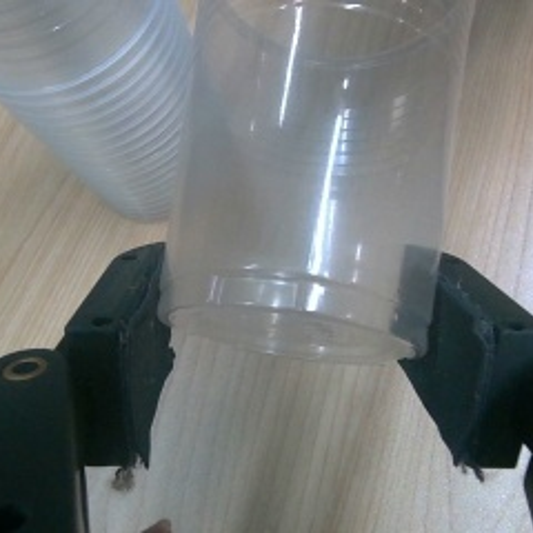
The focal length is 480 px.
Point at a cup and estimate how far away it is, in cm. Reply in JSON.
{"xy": [307, 229], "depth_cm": 7.7}
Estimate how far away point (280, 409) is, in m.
0.184
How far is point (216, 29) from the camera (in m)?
0.085
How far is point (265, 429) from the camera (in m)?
0.183
